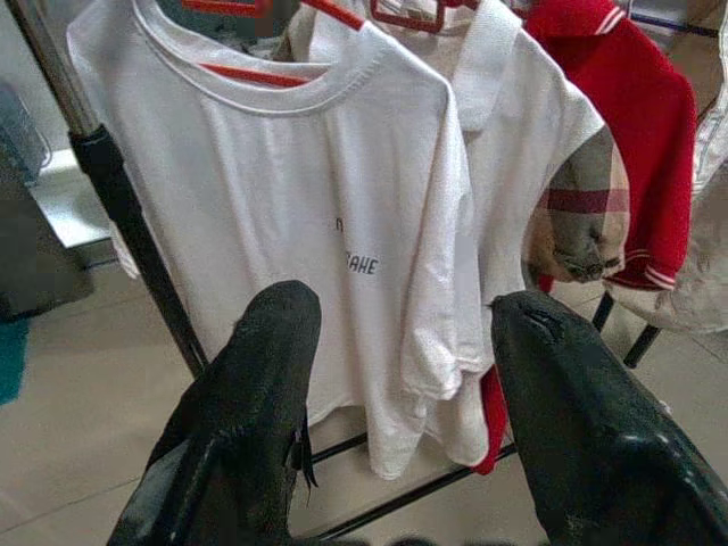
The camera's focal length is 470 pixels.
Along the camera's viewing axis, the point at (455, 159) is 13 inches out.
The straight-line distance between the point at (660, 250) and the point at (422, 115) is 10 inches.
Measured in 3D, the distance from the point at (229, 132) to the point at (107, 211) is 5 inches.
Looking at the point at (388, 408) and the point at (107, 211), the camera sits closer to the point at (107, 211).
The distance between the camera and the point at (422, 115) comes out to 13 inches.
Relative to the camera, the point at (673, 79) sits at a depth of 14 inches.
